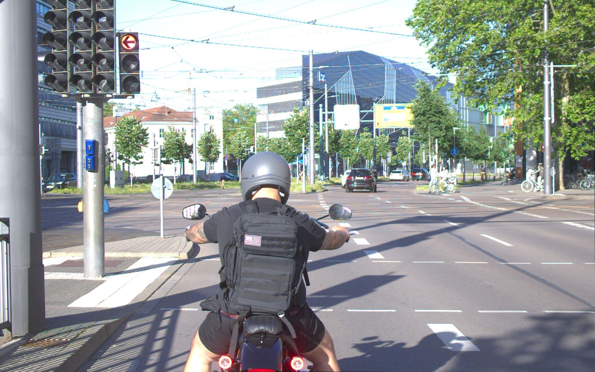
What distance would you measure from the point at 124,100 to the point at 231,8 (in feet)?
58.8

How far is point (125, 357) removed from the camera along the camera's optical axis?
27.8 feet

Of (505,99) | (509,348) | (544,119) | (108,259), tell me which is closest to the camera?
(509,348)

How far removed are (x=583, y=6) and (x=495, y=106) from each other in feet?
33.4

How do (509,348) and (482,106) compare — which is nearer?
(509,348)

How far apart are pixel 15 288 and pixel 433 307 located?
4.89 metres

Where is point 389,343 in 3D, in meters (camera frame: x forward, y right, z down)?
(9.24, 0.81, 1.39)

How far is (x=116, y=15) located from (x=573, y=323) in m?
6.79

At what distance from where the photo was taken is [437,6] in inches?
2556

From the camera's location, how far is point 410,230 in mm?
24727

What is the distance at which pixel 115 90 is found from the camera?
13859 millimetres

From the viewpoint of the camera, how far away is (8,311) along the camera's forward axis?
840 centimetres

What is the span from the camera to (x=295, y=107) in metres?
74.3

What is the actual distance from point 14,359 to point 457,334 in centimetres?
412

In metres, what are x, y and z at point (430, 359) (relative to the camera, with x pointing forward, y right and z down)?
(8.61, 1.09, 1.42)

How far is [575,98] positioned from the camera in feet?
216

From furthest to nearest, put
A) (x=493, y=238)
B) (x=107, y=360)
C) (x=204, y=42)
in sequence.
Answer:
(x=204, y=42) > (x=493, y=238) > (x=107, y=360)

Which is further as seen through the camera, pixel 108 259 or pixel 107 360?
pixel 108 259

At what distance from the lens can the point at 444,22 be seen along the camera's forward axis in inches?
2563

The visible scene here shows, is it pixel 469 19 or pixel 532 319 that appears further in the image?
pixel 469 19

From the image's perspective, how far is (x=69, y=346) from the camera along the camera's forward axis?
830 cm

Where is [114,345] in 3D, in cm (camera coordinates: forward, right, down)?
(900, -153, 137)

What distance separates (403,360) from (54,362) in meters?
2.70
